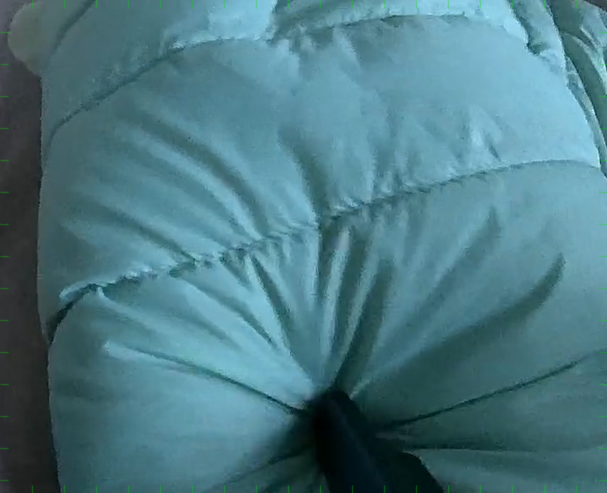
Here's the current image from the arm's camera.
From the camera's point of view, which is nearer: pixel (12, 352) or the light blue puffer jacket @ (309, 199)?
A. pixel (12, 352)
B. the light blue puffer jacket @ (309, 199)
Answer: B
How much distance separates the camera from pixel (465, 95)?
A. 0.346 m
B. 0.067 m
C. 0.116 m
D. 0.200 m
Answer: C
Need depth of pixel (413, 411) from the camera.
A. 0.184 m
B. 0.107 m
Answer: B
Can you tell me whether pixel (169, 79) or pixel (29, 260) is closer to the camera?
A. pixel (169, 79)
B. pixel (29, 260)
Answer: A
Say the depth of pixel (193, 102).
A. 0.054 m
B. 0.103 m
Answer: B
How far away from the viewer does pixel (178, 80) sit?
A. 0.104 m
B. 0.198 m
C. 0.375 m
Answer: A
